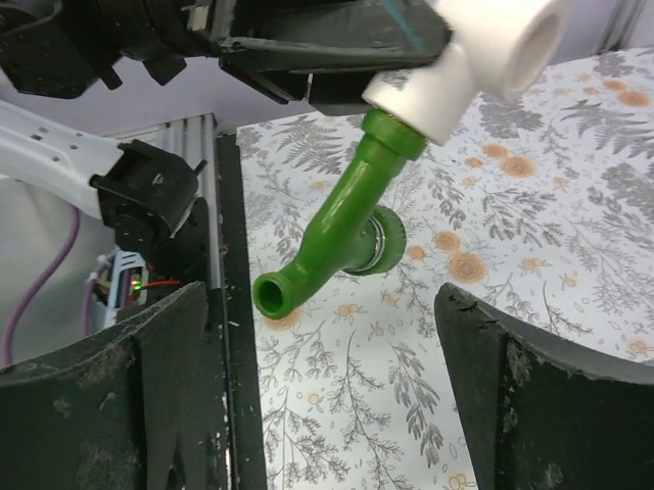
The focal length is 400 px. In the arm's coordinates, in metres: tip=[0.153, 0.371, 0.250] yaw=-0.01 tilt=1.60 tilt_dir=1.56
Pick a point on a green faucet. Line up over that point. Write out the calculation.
Green faucet: pixel (355, 237)
Going straight down, the gripper lands at: (344, 456)
Error right in the image ≈ 0.016 m
Error up in the image ≈ 0.026 m
Image right, in the arm's axes = (cos(yaw), sin(yaw)) = (cos(-0.01), sin(-0.01)) = (1.000, -0.010)
Image up, in the arm's axes = (-sin(yaw), cos(yaw)) = (0.010, 1.000)
Move = error right × image right + error up × image up = 0.016 × (1.000, -0.010) + 0.026 × (0.010, 1.000) = (0.016, 0.026) m
Target = tip + move = (0.153, 0.371) + (0.016, 0.026) = (0.169, 0.397) m
Distance to move = √(0.016² + 0.026²) = 0.031 m
Lined up already (within 0.02 m)? 0.031 ≥ 0.02, so no
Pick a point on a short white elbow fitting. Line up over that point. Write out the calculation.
Short white elbow fitting: pixel (501, 48)
Going straight down, the gripper lands at: (344, 456)
Error right in the image ≈ 0.064 m
Error up in the image ≈ 0.043 m
Image right, in the arm's axes = (cos(yaw), sin(yaw)) = (cos(-0.01), sin(-0.01)) = (1.000, -0.010)
Image up, in the arm's axes = (-sin(yaw), cos(yaw)) = (0.010, 1.000)
Move = error right × image right + error up × image up = 0.064 × (1.000, -0.010) + 0.043 × (0.010, 1.000) = (0.064, 0.042) m
Target = tip + move = (0.153, 0.371) + (0.064, 0.042) = (0.217, 0.413) m
Distance to move = √(0.064² + 0.042²) = 0.077 m
Lined up already (within 0.02 m)? 0.077 ≥ 0.02, so no
